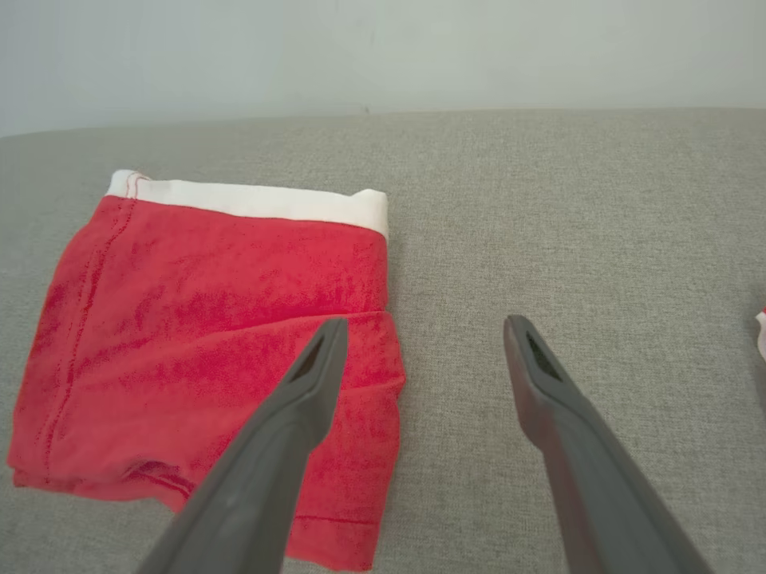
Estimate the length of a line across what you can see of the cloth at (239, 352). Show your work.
Actual size ≈ 17.1 cm
Opposite edges: (43, 307), (400, 390)
Size in pixels = √((400 - 43)² + (390 - 307)²) = 367 px
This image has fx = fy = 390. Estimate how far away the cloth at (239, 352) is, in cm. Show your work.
Depth = focal length · actual size / size in pixels = 390 · 17.1 / 367 = 18.2 cm
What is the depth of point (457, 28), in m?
0.431
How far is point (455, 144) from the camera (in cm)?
30.5
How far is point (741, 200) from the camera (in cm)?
24.7
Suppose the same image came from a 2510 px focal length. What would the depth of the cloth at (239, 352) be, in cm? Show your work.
Depth = focal length · actual size / size in pixels = 2510 · 17.1 / 367 = 117.0 cm
